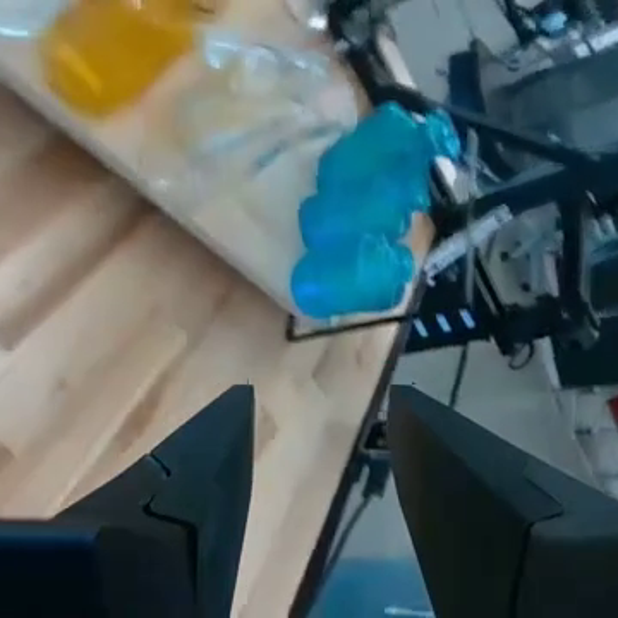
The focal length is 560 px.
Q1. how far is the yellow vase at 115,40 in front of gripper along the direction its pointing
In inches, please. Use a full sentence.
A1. For the fingertips to be even with the yellow vase at 115,40, the arm must advance 10.0 in.

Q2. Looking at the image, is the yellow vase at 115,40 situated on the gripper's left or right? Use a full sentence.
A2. To grasp the yellow vase at 115,40, the jaws have to slide left.

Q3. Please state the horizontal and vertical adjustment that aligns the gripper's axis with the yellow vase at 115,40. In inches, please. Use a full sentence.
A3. To center the yellow vase at 115,40 on the tool axis, the gripper moves 4.1 in to the left and 3.7 in up.

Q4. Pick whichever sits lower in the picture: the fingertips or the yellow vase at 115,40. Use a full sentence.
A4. The fingertips are lower in the picture.

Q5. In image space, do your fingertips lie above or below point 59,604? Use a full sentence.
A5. In the picture, the fingertips are above point 59,604.

